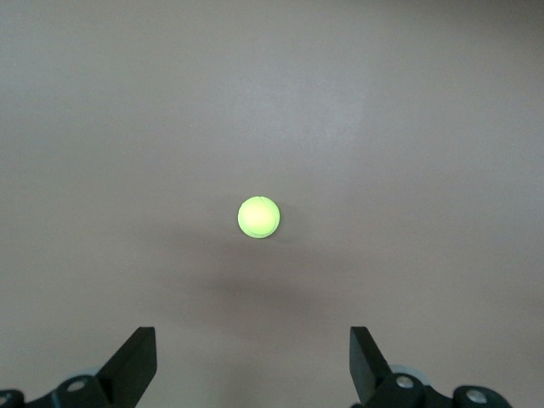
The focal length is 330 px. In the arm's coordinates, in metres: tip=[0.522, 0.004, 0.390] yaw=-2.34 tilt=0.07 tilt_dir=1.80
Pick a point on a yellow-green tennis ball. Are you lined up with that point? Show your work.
Yellow-green tennis ball: at (259, 212)
Where the gripper would land: (277, 214)
Gap right in the image ≈ -0.026 m
Gap up in the image ≈ 0.005 m
Image right, in the arm's axes = (cos(yaw), sin(yaw)) = (cos(-2.34), sin(-2.34)) = (-0.696, -0.718)
Image up, in the arm's axes = (-sin(yaw), cos(yaw)) = (0.718, -0.696)
Move = gap right * image right + gap up * image up = -0.026 * (-0.696, -0.718) + 0.005 * (0.718, -0.696) = (0.022, 0.015) m
Target = tip + move = (0.522, 0.004) + (0.022, 0.015) = (0.544, 0.019) m
Length of the move = sqrt(0.022^2 + 0.015^2) = 0.027 m
Lined up (within 0.02 m)? 0.027 >= 0.02, so no
